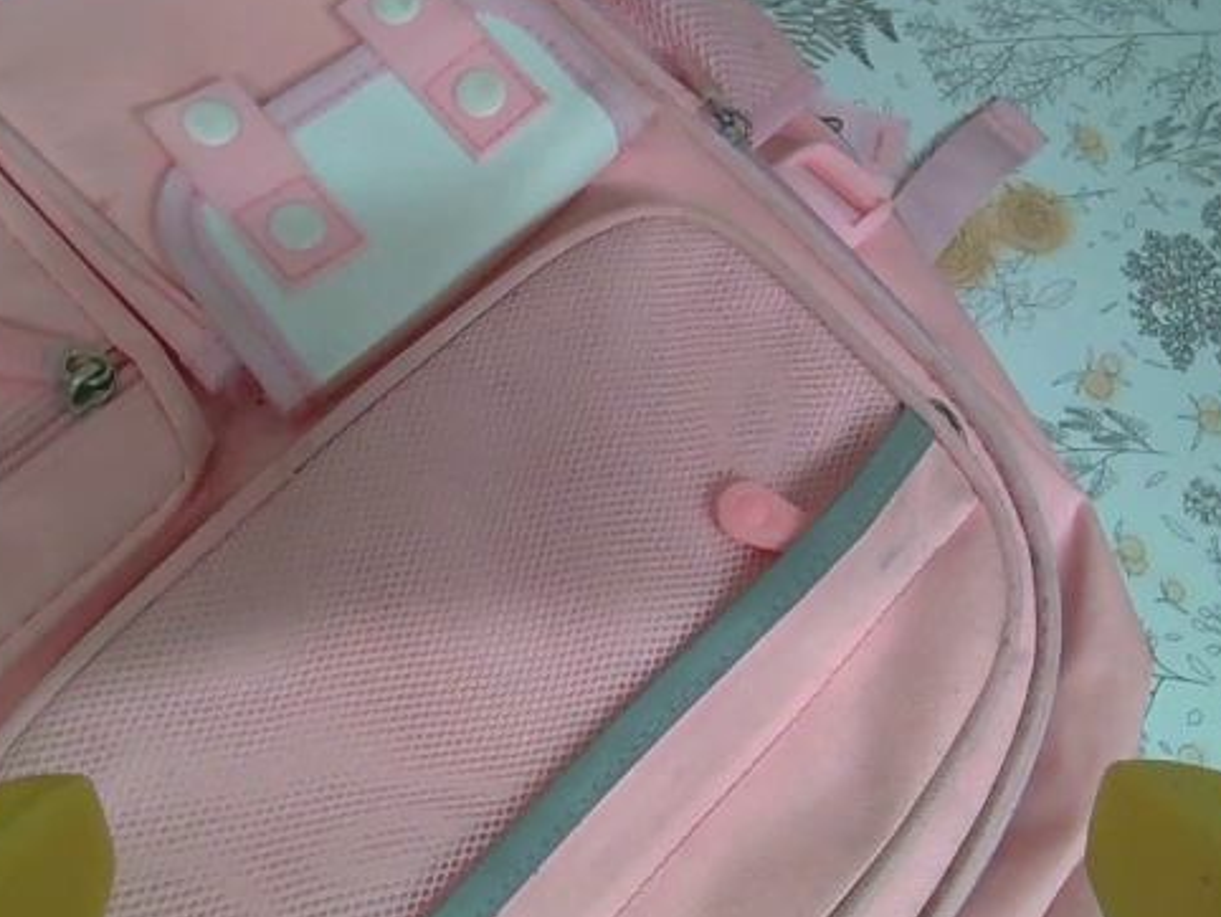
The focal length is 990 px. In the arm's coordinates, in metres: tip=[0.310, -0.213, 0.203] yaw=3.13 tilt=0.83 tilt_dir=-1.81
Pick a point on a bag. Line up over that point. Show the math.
Bag: at (381, 401)
Going straight down, the gripper lands at: (460, 813)
Error right in the image ≈ -0.020 m
Error up in the image ≈ 0.089 m
Image right, in the arm's axes = (cos(yaw), sin(yaw)) = (cos(3.13), sin(3.13)) = (-1.000, 0.012)
Image up, in the arm's axes = (-sin(yaw), cos(yaw)) = (-0.012, -1.000)
Move = error right × image right + error up × image up = -0.020 × (-1.000, 0.012) + 0.089 × (-0.012, -1.000) = (0.019, -0.089) m
New position = tip + move = (0.310, -0.213) + (0.019, -0.089) = (0.329, -0.302) m
Distance to move = √(0.019² + (-0.089)²) = 0.091 m
Lined up before the move (within 0.02 m)? 0.091 ≥ 0.02, so no
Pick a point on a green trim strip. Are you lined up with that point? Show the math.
Green trim strip: at (832, 538)
Going straight down, the gripper lands at: (460, 813)
Error right in the image ≈ 0.080 m
Error up in the image ≈ 0.057 m
Image right, in the arm's axes = (cos(yaw), sin(yaw)) = (cos(3.13), sin(3.13)) = (-1.000, 0.012)
Image up, in the arm's axes = (-sin(yaw), cos(yaw)) = (-0.012, -1.000)
Move = error right × image right + error up × image up = 0.080 × (-1.000, 0.012) + 0.057 × (-0.012, -1.000) = (-0.081, -0.056) m
New position = tip + move = (0.310, -0.213) + (-0.081, -0.056) = (0.229, -0.269) m
Distance to move = √((-0.081)² + (-0.056)²) = 0.098 m
Lined up (within 0.02 m)? 0.098 ≥ 0.02, so no
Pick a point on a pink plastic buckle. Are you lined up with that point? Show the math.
Pink plastic buckle: at (431, 44)
Going straight down, the gripper lands at: (460, 813)
Error right in the image ≈ -0.013 m
Error up in the image ≈ 0.190 m
Image right, in the arm's axes = (cos(yaw), sin(yaw)) = (cos(3.13), sin(3.13)) = (-1.000, 0.012)
Image up, in the arm's axes = (-sin(yaw), cos(yaw)) = (-0.012, -1.000)
Move = error right × image right + error up × image up = -0.013 × (-1.000, 0.012) + 0.190 × (-0.012, -1.000) = (0.011, -0.190) m
New position = tip + move = (0.310, -0.213) + (0.011, -0.190) = (0.321, -0.403) m
Distance to move = √(0.011² + (-0.190)²) = 0.190 m
Lined up (within 0.02 m)? 0.190 ≥ 0.02, so no
